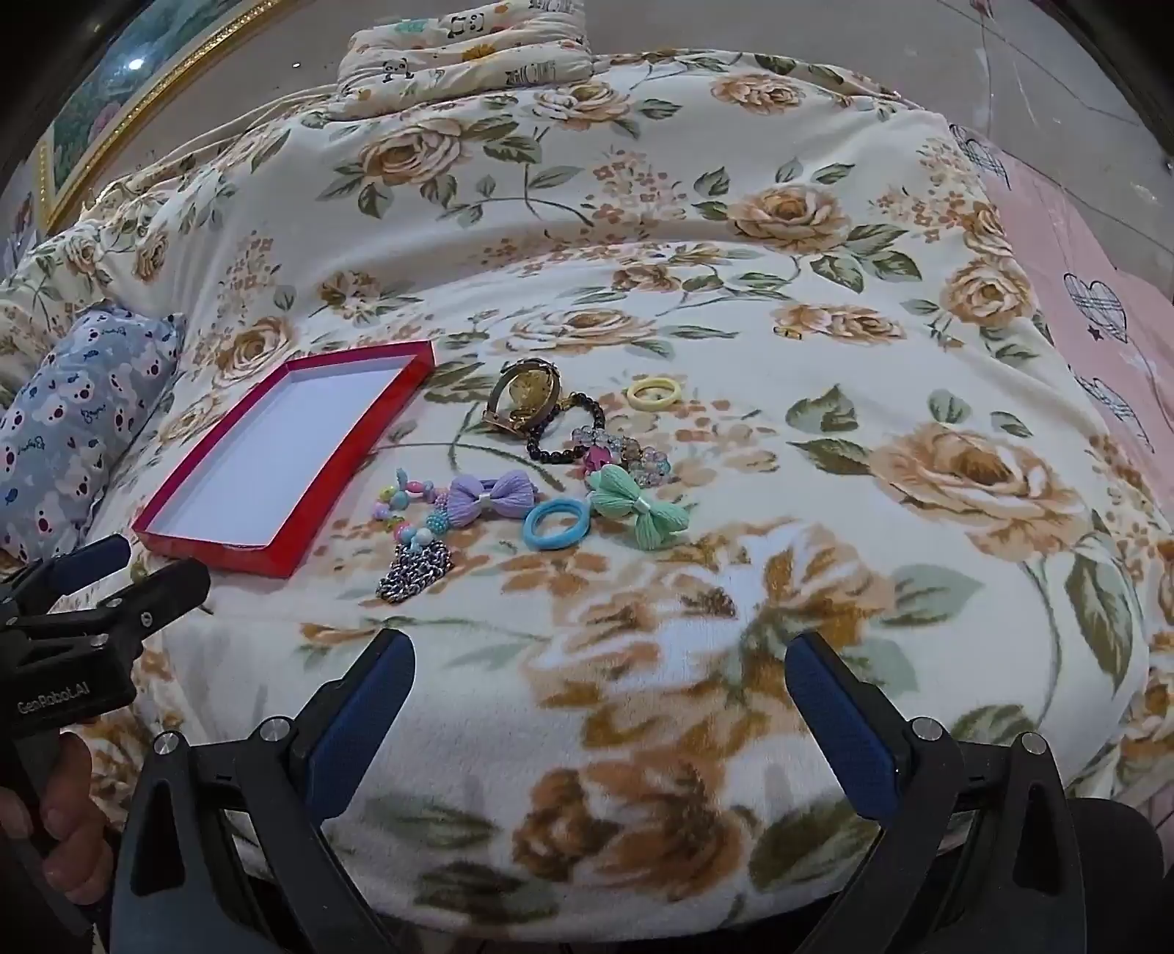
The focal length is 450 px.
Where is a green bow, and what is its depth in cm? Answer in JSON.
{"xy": [617, 494], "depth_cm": 20.7}
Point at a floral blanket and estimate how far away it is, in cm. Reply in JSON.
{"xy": [894, 472], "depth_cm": 23.2}
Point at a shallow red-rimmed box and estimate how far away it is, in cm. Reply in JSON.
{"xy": [258, 498], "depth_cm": 29.1}
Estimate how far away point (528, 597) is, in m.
0.19
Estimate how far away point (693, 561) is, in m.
0.20
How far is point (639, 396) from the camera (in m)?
0.33
